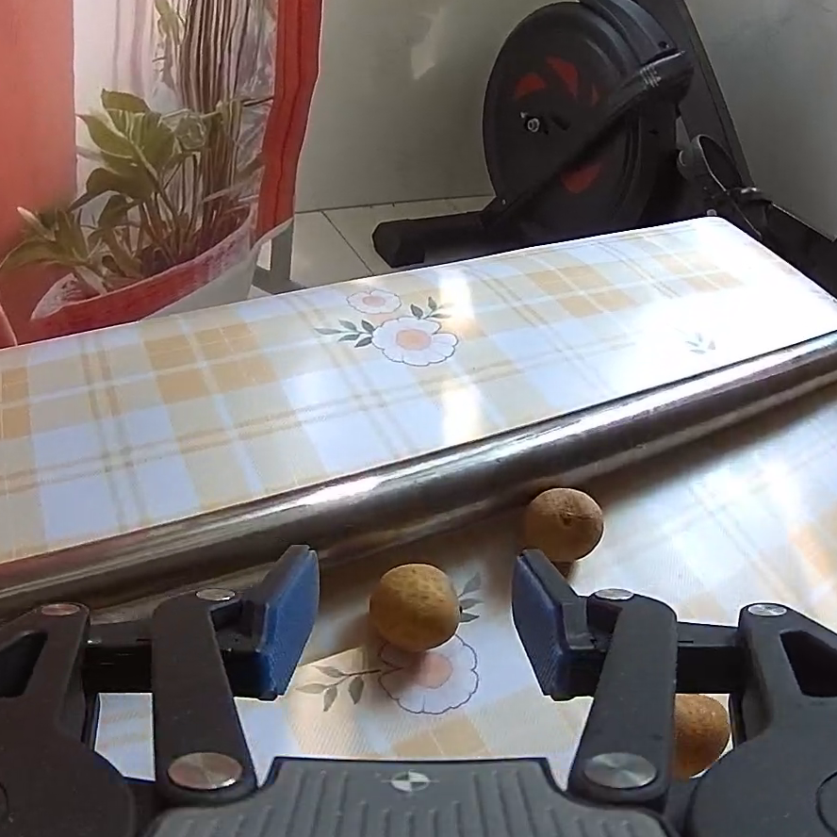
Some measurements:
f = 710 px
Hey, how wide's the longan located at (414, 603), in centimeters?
Just about 2.7 cm.
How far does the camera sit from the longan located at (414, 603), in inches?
It's 7.7 in away.
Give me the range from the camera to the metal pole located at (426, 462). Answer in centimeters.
Looks like 22.5 cm.
